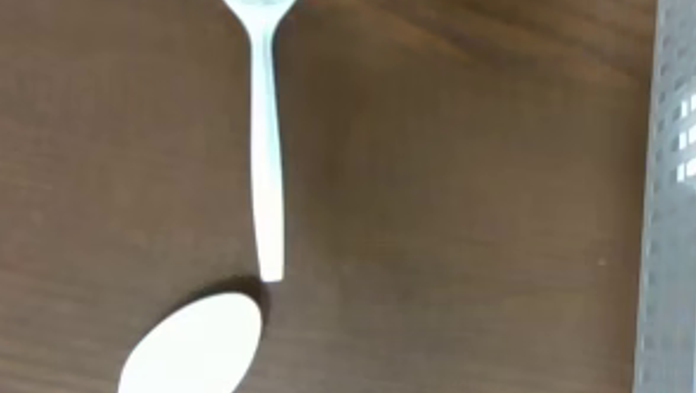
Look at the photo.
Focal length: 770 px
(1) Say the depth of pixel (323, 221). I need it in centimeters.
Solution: ~32.7 cm
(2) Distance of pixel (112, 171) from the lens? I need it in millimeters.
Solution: ~329 mm
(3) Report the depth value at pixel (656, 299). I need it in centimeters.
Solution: ~29.5 cm
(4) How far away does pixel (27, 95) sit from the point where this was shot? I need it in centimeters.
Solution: ~33.3 cm
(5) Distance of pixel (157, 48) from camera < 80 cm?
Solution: yes
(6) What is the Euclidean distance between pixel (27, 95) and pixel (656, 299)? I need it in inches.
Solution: ~10.3 in
